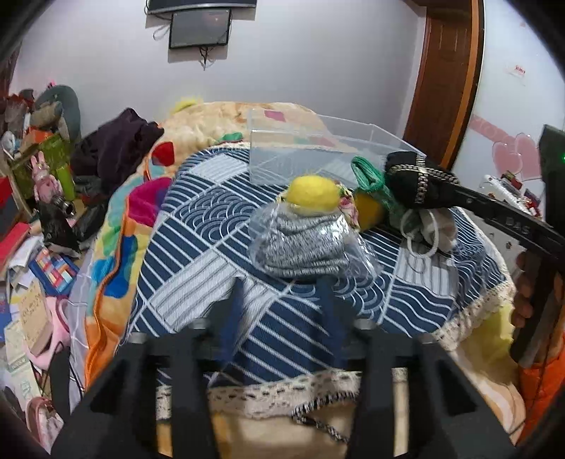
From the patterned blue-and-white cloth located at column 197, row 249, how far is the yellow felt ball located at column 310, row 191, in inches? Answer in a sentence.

Between the patterned blue-and-white cloth located at column 197, row 249 and the yellow felt ball located at column 310, row 191, the distance is 4.3 in.

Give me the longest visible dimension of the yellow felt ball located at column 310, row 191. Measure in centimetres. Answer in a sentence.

Taking its longest dimension, the yellow felt ball located at column 310, row 191 measures about 4.7 cm.

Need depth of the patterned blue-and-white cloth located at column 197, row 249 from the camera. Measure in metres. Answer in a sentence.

The camera sees the patterned blue-and-white cloth located at column 197, row 249 at a depth of 0.180 m.

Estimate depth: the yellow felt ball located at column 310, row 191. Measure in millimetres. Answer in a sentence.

Relative to the camera, the yellow felt ball located at column 310, row 191 sits at a depth of 182 mm.

